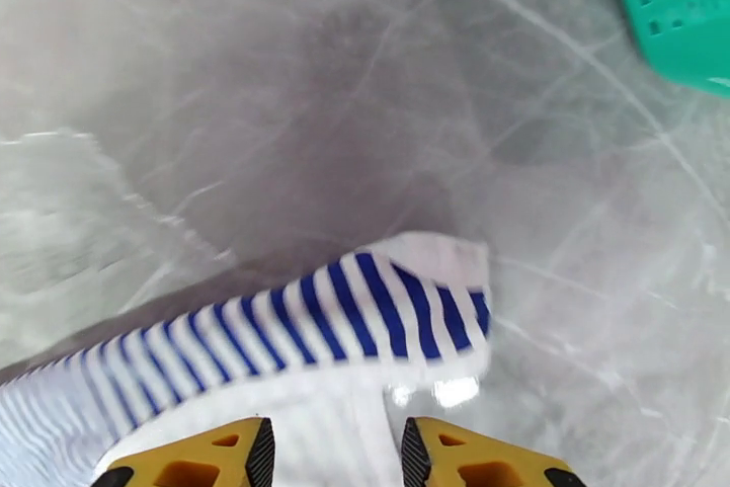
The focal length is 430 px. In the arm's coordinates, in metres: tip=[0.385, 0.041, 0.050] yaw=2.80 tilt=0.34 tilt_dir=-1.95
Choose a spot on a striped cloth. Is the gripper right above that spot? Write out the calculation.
Striped cloth: at (410, 330)
Where the gripper would land: (343, 365)
Offset right in the picture ≈ 0.021 m
Offset up in the picture ≈ 0.011 m
Picture right, in the arm's axes = (cos(yaw), sin(yaw)) = (cos(2.80), sin(2.80)) = (-0.942, 0.335)
Picture up, in the arm's axes = (-sin(yaw), cos(yaw)) = (-0.335, -0.942)
Move = offset right · picture right + offset up · picture up = 0.021 · (-0.942, 0.335) + 0.011 · (-0.335, -0.942) = (-0.023, -0.003) m
Target = tip + move = (0.385, 0.041) + (-0.023, -0.003) = (0.362, 0.038) m
Distance to move = √((-0.023)² + (-0.003)²) = 0.023 m
Lined up (within 0.02 m)? 0.023 ≥ 0.02, so no
